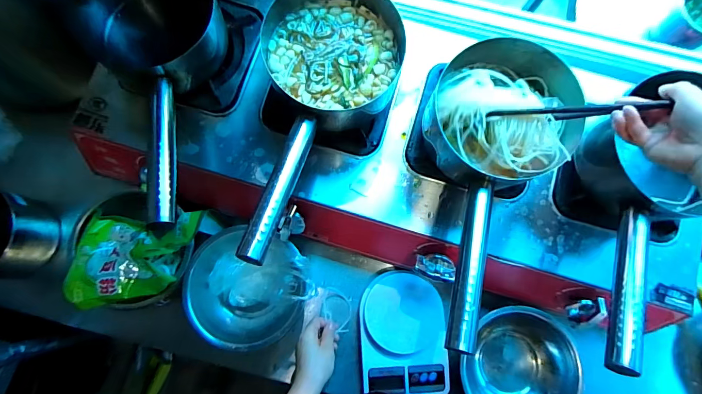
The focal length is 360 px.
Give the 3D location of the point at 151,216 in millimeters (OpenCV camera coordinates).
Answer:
(-217, 21, 383)

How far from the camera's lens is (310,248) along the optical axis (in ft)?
1.936

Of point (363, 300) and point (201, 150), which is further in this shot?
point (363, 300)

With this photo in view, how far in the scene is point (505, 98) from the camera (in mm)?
437

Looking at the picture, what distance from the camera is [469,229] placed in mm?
428

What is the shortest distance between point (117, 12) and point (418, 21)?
1.540 ft

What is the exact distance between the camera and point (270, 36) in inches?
18.91

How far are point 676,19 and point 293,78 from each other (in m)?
0.822

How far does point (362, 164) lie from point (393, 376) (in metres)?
0.343

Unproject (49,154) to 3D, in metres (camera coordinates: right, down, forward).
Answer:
(-0.577, -0.082, 0.673)

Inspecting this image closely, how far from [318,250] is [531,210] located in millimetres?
334

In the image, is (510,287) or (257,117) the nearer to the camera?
(257,117)

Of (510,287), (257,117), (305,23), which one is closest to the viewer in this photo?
(305,23)

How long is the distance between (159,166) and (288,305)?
28.5cm

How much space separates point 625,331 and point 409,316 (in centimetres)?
27.6

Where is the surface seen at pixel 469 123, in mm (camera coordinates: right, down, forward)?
(145, -90, 443)

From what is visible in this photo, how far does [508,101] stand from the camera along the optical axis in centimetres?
43.4

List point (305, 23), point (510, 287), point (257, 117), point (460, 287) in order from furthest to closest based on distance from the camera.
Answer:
point (510, 287)
point (257, 117)
point (305, 23)
point (460, 287)

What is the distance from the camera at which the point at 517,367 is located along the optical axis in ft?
1.947

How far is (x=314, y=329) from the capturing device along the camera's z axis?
0.533 m

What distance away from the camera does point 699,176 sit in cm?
32.9

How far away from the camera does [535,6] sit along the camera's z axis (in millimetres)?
1213

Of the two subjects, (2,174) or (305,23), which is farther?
(2,174)
